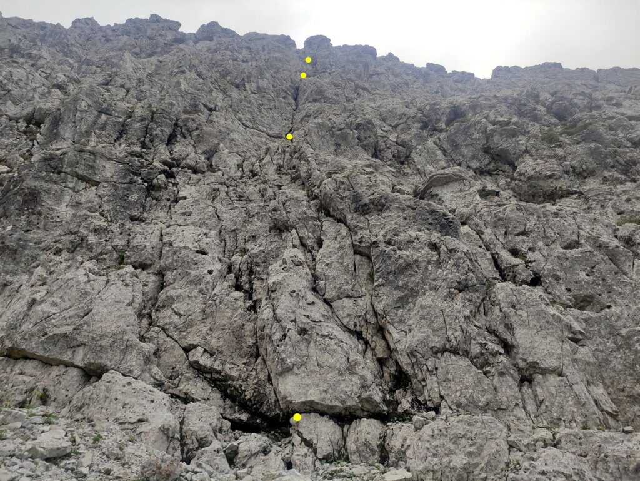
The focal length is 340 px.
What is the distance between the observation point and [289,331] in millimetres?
23109

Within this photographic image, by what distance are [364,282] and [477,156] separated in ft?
104

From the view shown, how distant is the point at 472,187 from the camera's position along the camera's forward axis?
128ft

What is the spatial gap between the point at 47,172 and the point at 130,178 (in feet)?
23.6

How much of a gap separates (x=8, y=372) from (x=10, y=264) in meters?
10.6

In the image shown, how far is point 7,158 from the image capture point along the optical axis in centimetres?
3722

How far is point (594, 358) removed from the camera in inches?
853

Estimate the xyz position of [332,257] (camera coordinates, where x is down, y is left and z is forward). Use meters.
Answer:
(1.50, -1.08, 29.84)

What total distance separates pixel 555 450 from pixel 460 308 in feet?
32.2

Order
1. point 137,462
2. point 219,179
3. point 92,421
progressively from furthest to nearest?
point 219,179 > point 92,421 > point 137,462

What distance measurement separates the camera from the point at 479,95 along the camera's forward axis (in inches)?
2670

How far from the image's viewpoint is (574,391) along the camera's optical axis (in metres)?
19.4

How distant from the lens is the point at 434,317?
23875 mm

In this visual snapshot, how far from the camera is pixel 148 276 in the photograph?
27938mm

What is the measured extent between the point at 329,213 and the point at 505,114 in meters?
41.5

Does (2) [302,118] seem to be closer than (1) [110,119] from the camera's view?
No

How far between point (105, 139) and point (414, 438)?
47.2 metres

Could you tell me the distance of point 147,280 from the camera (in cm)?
2756

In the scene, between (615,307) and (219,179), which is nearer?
(615,307)

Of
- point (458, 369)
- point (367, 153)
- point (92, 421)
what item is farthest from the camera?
point (367, 153)

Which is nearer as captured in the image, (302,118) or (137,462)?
(137,462)

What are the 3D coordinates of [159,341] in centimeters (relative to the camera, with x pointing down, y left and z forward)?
(722, 1147, 2395)

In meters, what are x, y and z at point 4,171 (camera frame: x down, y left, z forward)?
(-7.16, 32.84, 35.00)
